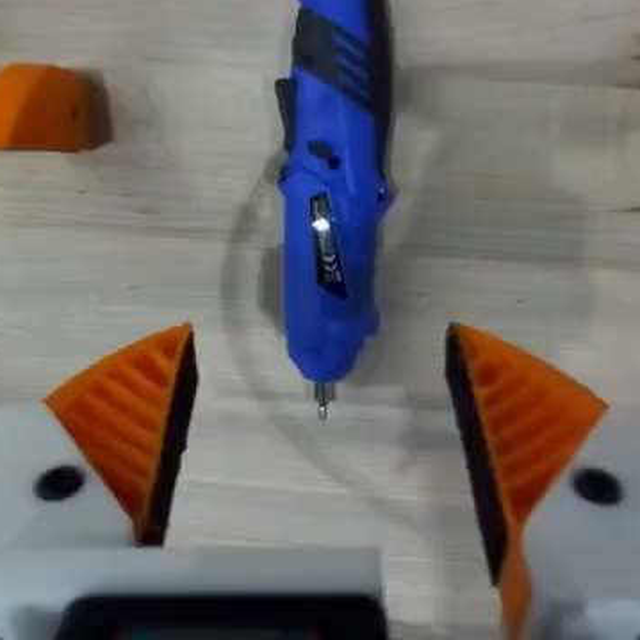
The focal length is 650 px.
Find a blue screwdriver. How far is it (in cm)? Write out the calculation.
Location: (330, 195)
Edge pixels: (283, 203), (389, 202)
Span in pixels = √((389 - 283)² + (203 - 202)²) = 106 px
Real span ≈ 5.1 cm
Depth = focal length × real span / span in pixels = 650 × 5.1 / 106 = 31.3 cm
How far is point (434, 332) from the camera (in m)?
0.360
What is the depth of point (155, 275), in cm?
36.3
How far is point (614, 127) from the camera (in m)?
0.330
